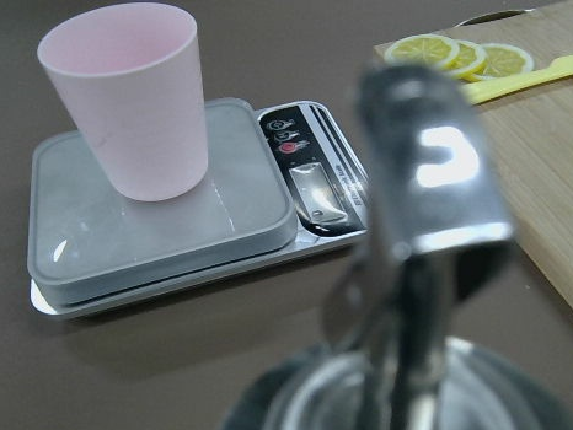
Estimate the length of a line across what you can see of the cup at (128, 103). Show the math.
True size ≈ 6.5 cm
Opposite edges: (67, 109), (202, 96)
Apparent size = sqrt((202 - 67)^2 + (109 - 96)^2) = 136 px
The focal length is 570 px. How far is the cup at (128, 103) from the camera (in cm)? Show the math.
Distance from the camera = focal length * true size / apparent size = 570 * 6.5 / 136 = 27.2 cm
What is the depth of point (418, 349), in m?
0.111
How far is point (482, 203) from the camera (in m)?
0.095
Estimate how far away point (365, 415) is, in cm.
13.2
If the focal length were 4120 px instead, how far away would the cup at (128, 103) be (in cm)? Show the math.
Distance from the camera = focal length * true size / apparent size = 4120 * 6.5 / 136 = 196.9 cm
